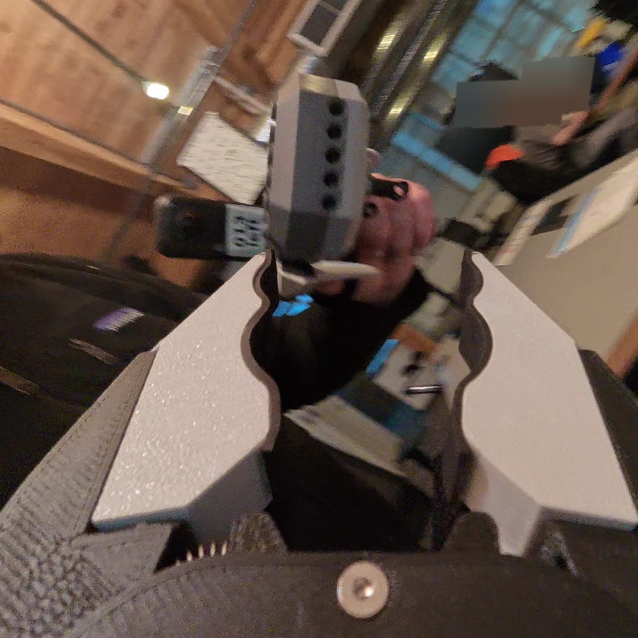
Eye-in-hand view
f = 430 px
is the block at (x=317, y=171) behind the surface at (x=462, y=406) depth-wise yes
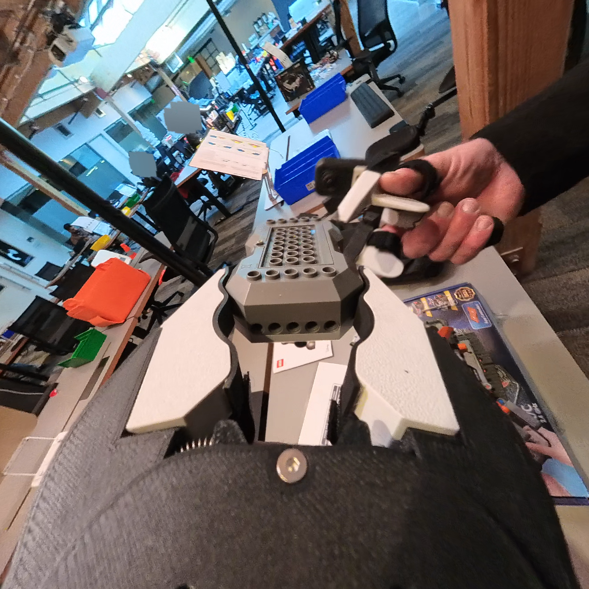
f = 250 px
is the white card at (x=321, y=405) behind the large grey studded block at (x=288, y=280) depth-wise yes
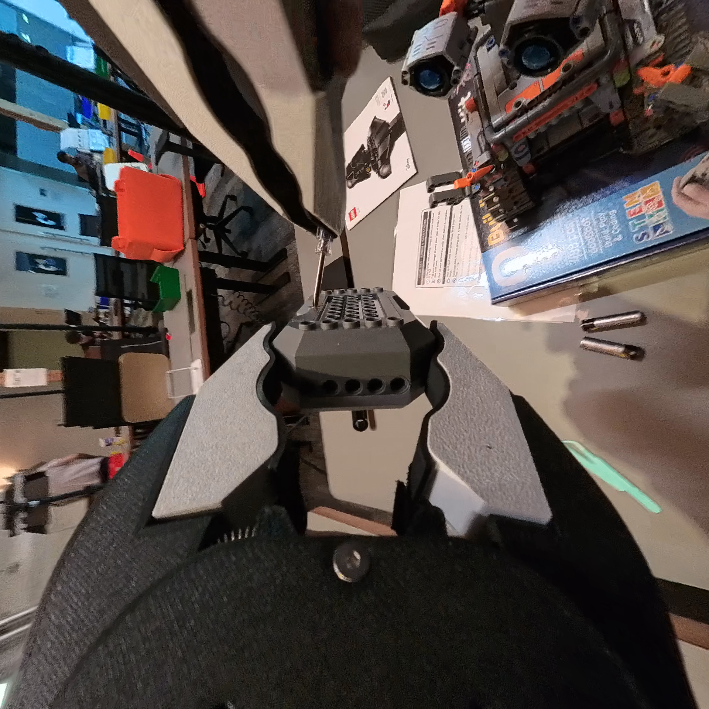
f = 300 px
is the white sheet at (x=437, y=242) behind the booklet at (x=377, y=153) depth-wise no
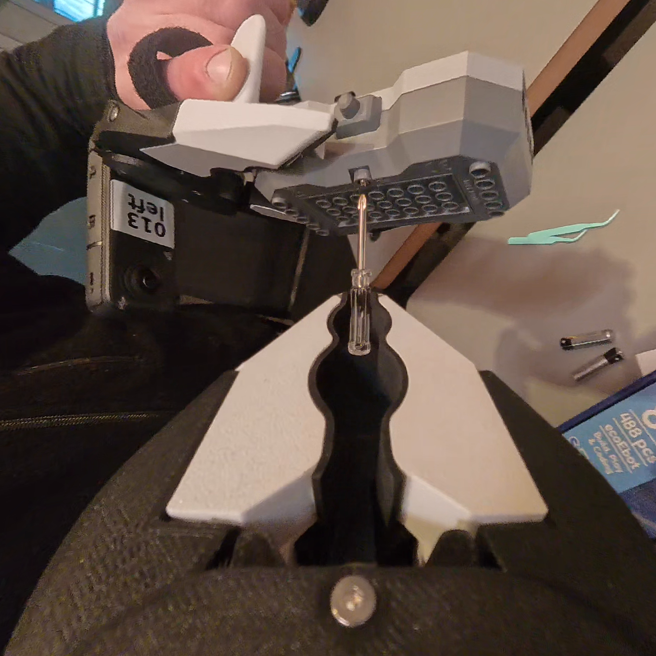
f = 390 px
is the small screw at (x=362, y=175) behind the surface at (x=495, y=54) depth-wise no
